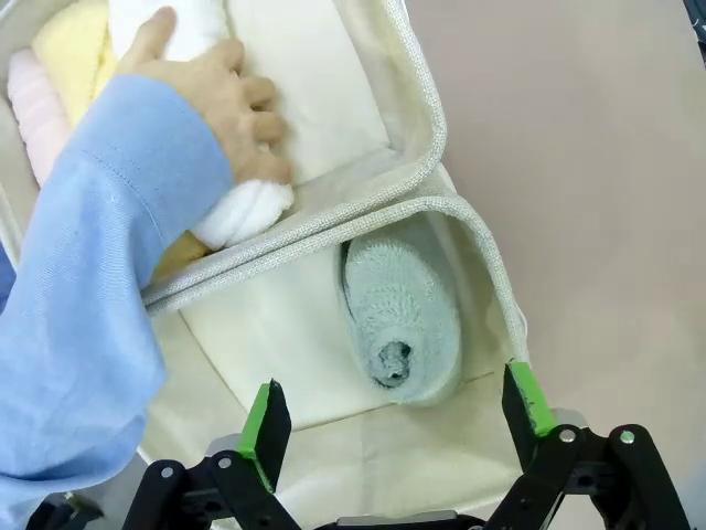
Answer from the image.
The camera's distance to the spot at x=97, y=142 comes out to 15 cm.
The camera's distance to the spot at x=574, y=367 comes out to 35 cm.
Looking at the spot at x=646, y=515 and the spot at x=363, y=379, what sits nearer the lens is the spot at x=646, y=515.
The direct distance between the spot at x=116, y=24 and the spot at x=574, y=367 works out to 49 cm.
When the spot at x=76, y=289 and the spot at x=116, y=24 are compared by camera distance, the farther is the spot at x=116, y=24.
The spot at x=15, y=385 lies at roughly 13 cm from the camera.
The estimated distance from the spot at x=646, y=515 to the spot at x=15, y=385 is 24 cm.
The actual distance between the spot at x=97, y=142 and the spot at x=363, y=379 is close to 30 cm.
